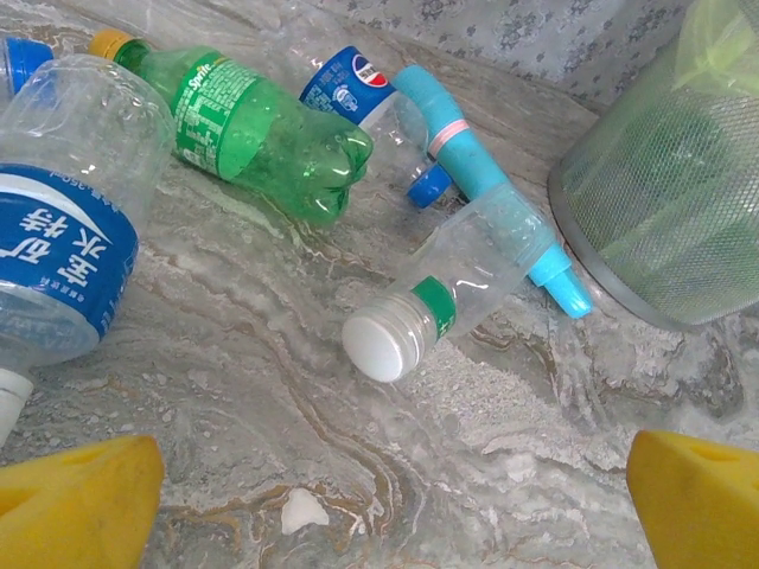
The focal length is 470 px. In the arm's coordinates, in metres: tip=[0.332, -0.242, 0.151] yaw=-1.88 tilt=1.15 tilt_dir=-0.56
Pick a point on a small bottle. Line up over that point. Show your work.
Small bottle: pixel (356, 81)
Going straight down, the gripper lands at: (237, 543)
Error right in the picture ~ 0.012 m
Error up in the picture ~ 0.254 m
Picture right, in the arm's axes = (cos(yaw), sin(yaw)) = (cos(-1.88), sin(-1.88)) = (-0.304, -0.953)
Picture up, in the arm's axes = (-sin(yaw), cos(yaw)) = (0.953, -0.304)
Move = error right * picture right + error up * picture up = 0.012 * (-0.304, -0.953) + 0.254 * (0.953, -0.304) = (0.238, -0.089) m
New position = tip + move = (0.332, -0.242) + (0.238, -0.089) = (0.570, -0.331) m
Length of the move = sqrt(0.238**2 + (-0.089)**2) = 0.254 m
Lined up already (within 0.02 m)? 0.254 >= 0.02, so no
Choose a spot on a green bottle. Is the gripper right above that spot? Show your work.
Green bottle: pixel (255, 130)
Going straight down, the gripper lands at: (237, 543)
Error right in the picture ~ -0.038 m, ignoring height (the point only appears right of the landing spot because of the viewpoint)
Error up in the picture ~ 0.178 m
Picture right, in the arm's axes = (cos(yaw), sin(yaw)) = (cos(-1.88), sin(-1.88)) = (-0.304, -0.953)
Picture up, in the arm's axes = (-sin(yaw), cos(yaw)) = (0.953, -0.304)
Move = error right * picture right + error up * picture up = -0.038 * (-0.304, -0.953) + 0.178 * (0.953, -0.304) = (0.181, -0.018) m
New position = tip + move = (0.332, -0.242) + (0.181, -0.018) = (0.513, -0.260) m
Length of the move = sqrt(0.181**2 + (-0.018)**2) = 0.182 m
Lined up (within 0.02 m)? 0.182 >= 0.02, so no
